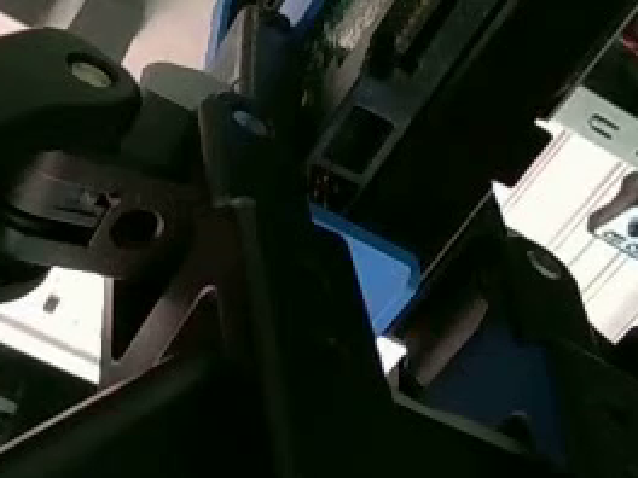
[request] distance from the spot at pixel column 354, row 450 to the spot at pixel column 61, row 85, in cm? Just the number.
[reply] 5.3
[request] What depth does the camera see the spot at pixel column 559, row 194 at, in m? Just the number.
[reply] 0.551
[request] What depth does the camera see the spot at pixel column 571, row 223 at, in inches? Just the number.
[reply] 22.2
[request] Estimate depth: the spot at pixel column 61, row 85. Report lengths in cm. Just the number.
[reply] 10.4
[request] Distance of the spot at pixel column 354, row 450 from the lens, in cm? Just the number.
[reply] 7.7
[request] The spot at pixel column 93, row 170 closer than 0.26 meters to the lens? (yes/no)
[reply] yes
